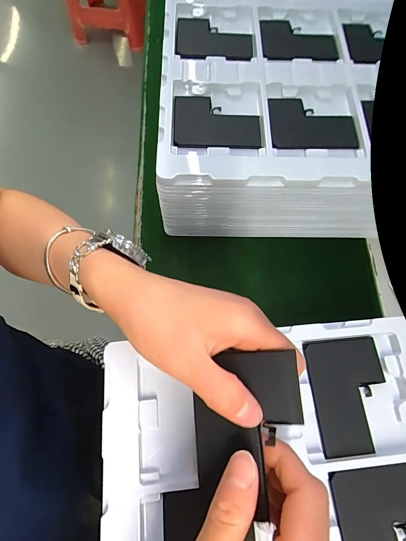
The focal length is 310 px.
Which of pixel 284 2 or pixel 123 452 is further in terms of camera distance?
pixel 284 2

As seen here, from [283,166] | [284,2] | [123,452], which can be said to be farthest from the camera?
[284,2]

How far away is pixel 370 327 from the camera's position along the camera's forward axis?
279 millimetres

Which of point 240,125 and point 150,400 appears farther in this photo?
point 240,125

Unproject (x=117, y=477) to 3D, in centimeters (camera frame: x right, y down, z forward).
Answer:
(-6.4, 15.5, 23.1)

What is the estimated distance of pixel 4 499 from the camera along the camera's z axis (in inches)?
8.00

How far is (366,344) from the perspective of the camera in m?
0.28

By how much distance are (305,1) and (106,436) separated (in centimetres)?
53.9

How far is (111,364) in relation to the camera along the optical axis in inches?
10.13

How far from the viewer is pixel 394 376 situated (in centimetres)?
27.0

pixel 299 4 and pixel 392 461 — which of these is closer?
pixel 392 461

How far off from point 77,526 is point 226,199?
35.9 centimetres

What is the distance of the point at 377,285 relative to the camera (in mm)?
380

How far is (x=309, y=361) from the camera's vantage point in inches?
10.80

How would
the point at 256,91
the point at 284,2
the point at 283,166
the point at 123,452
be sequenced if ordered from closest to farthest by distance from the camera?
the point at 123,452
the point at 283,166
the point at 256,91
the point at 284,2

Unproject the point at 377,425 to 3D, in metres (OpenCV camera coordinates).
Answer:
(0.145, 0.130, 0.258)

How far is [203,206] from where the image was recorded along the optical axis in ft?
1.09

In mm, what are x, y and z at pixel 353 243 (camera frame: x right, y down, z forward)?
(197, -36, 406)

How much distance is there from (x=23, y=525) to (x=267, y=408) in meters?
0.19

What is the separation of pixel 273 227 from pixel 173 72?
205 millimetres

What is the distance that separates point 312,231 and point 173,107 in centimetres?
21.6

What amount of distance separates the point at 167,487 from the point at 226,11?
0.51 meters

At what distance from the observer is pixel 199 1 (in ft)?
1.26
